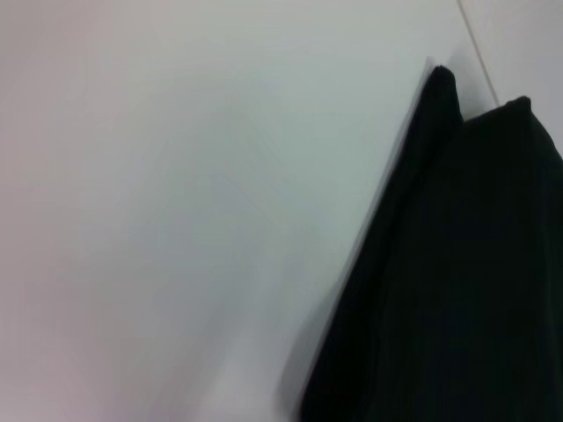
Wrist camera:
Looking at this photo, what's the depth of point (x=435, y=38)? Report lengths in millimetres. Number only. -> 281
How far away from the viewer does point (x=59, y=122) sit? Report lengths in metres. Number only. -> 0.126
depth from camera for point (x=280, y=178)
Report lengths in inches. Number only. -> 7.2
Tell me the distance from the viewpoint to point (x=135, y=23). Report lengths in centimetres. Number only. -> 14.3
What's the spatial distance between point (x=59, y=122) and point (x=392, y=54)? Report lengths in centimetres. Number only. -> 16.7
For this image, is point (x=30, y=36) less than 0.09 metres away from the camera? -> no
